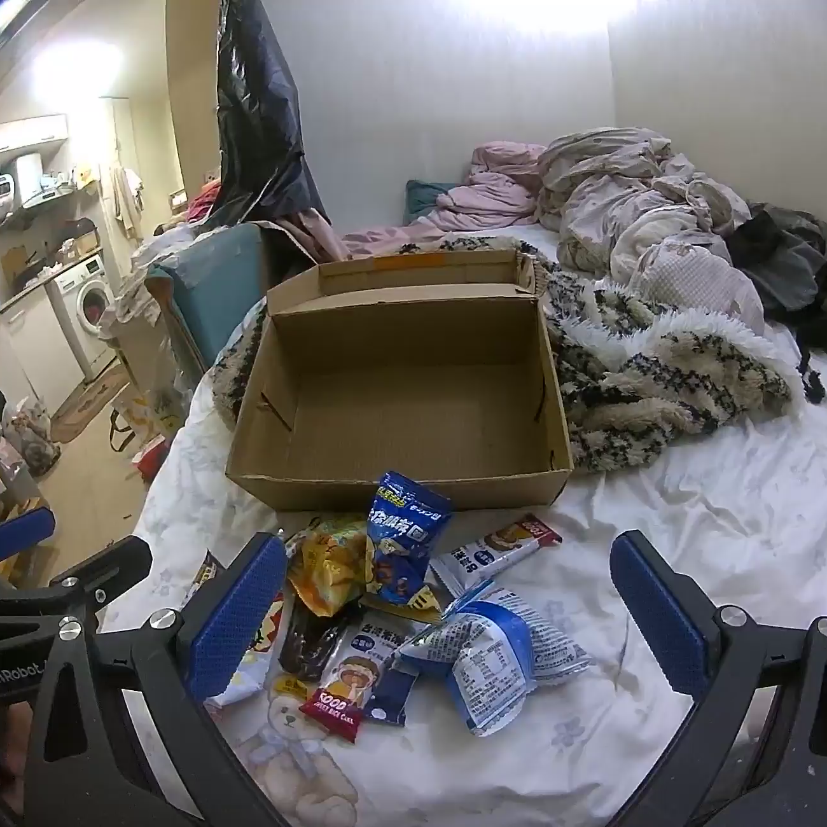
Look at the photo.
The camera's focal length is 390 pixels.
### What's nearer the camera in this picture, the yellow packet located at (x=332, y=567) or the red-ended rice cake bar? Answer in JSON.
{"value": "red-ended rice cake bar"}

### i need the depth for the empty brown cardboard box
(in centimetres) Answer in JSON.
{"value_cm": 43.9}

### is the blue cartoon packet located at (x=405, y=541) thinner than 10 centimetres across
Answer in JSON.
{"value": true}

### Out of the striped fuzzy blanket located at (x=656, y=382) and the blue-and-white packet located at (x=504, y=656), which one is the farther away? Answer in JSON.
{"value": "striped fuzzy blanket"}

### Checking: how far is the striped fuzzy blanket from the blue-and-white packet located at (x=504, y=656) in centimetres? Answer in JSON.
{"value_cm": 31.1}

